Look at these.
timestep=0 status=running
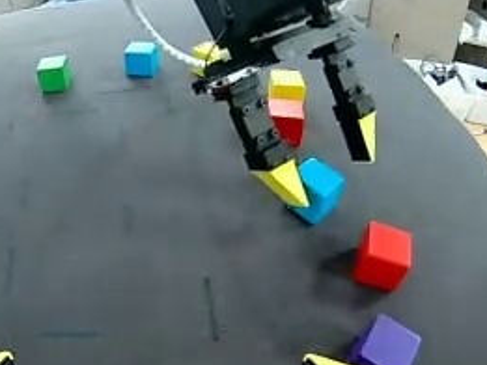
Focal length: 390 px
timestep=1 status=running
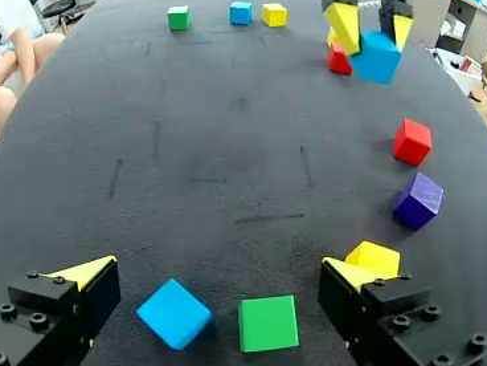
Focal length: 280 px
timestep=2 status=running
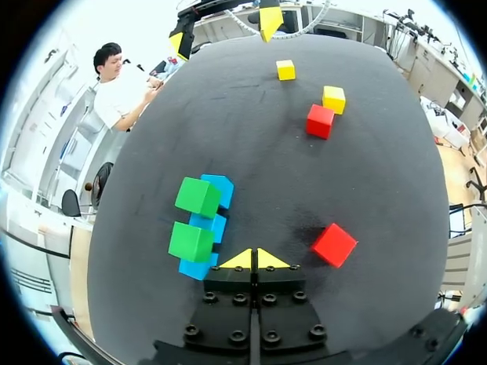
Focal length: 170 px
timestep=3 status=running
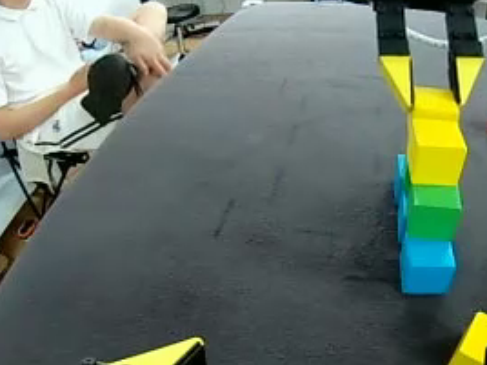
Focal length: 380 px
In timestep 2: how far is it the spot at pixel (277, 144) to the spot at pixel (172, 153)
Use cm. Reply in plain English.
It's about 17.5 cm.
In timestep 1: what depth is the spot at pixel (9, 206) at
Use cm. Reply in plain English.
Roughly 19.2 cm.
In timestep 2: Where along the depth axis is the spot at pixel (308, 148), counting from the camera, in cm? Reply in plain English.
Around 19.7 cm.
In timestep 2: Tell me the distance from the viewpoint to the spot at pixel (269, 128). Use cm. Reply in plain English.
Roughly 22.5 cm from the viewpoint.
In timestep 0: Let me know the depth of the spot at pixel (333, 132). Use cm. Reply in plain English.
It's 37.1 cm away.
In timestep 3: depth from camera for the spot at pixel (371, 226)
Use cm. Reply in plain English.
The spot at pixel (371, 226) sits about 27.5 cm away.
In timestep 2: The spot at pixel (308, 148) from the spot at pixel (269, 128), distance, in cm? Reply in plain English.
roughly 6.2 cm
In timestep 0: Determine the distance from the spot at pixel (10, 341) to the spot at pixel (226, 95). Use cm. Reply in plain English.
Best guess: 19.9 cm.
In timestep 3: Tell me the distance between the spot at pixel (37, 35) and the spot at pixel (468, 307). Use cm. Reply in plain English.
Close to 134.4 cm.
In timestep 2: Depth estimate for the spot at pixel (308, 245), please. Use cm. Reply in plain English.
The spot at pixel (308, 245) sits about 15.4 cm away.
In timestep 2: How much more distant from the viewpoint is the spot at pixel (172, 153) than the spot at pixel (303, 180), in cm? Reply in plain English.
Around 8.0 cm, I think.
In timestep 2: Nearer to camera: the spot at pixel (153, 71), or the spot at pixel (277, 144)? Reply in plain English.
I'd say the spot at pixel (277, 144).
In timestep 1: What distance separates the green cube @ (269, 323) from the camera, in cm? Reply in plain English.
That's 14.0 cm.
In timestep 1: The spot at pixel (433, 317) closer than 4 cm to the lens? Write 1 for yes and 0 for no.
0
